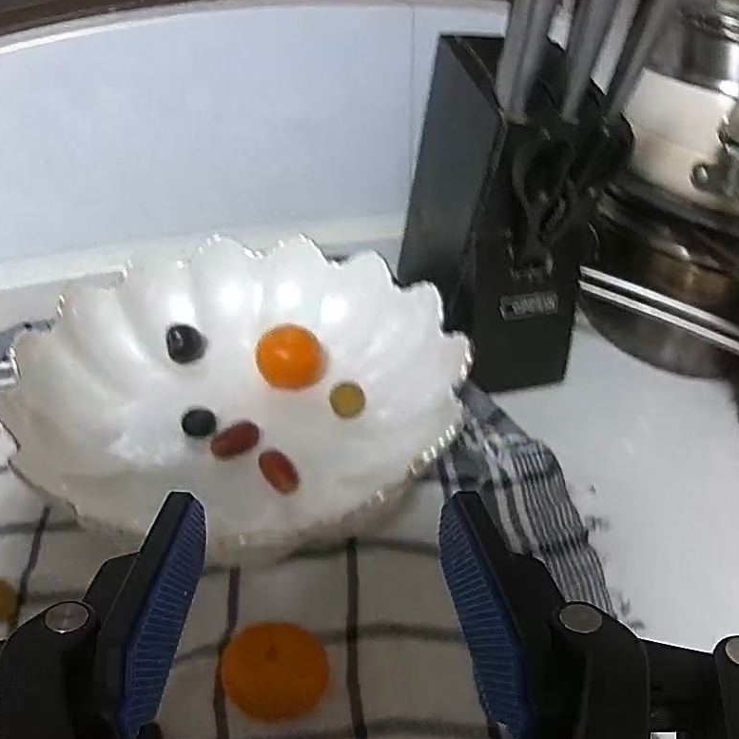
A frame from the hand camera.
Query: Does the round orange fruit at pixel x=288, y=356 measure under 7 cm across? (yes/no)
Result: yes
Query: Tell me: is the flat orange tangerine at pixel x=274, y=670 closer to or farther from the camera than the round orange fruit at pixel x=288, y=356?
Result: closer
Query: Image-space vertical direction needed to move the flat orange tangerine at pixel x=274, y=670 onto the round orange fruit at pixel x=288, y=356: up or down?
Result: up
